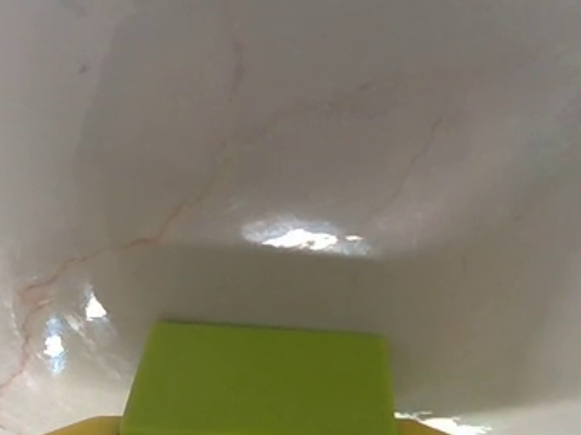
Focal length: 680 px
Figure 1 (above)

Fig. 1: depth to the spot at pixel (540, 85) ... 0.072 m
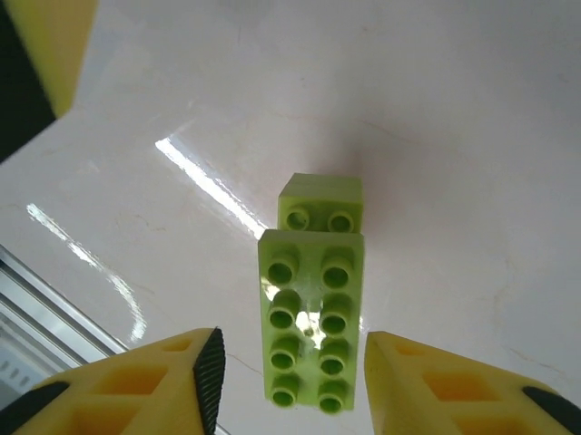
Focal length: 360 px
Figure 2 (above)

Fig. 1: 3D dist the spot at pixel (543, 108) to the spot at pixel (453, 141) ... 0.010 m
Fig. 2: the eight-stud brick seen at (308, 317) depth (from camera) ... 0.113 m
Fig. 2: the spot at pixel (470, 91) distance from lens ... 0.177 m
